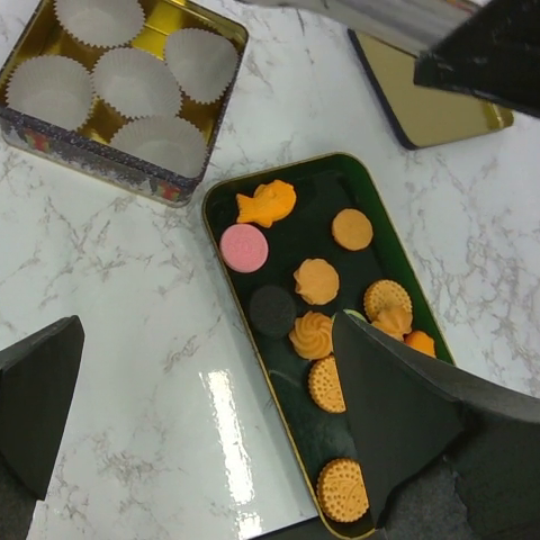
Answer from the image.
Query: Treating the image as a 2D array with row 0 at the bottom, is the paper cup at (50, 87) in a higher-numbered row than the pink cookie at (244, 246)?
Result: Yes.
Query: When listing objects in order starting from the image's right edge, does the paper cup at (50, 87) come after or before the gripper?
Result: After.
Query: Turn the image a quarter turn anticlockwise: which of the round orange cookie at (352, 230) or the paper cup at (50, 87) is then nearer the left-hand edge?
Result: The paper cup.
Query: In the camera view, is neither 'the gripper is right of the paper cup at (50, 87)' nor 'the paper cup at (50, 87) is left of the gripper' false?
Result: Yes.
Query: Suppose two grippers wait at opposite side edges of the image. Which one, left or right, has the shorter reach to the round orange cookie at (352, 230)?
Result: Right.
